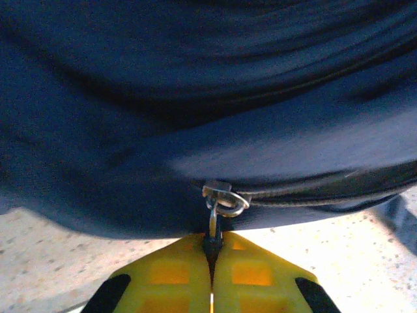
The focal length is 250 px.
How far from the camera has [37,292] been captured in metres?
0.143

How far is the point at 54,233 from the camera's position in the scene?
0.151 m

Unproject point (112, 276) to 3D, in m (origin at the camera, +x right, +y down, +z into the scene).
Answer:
(-0.024, 0.030, 0.063)

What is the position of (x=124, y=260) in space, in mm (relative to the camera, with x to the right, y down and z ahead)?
(-52, 64, 155)

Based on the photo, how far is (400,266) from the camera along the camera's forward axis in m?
0.189

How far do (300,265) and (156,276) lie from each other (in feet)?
0.455

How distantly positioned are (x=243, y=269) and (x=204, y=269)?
1.2cm

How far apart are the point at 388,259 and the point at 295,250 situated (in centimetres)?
7.7

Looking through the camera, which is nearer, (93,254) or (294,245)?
(93,254)

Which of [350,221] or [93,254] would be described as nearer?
[93,254]

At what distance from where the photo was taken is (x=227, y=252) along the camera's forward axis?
0.248 feet

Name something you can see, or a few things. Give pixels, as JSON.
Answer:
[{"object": "slider", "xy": [224, 199]}]

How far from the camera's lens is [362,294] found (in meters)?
0.178

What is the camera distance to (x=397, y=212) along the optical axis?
195 millimetres

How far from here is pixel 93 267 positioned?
151mm

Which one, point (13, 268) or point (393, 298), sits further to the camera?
point (393, 298)

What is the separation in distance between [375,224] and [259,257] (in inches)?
6.55

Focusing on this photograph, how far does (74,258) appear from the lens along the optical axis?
150mm
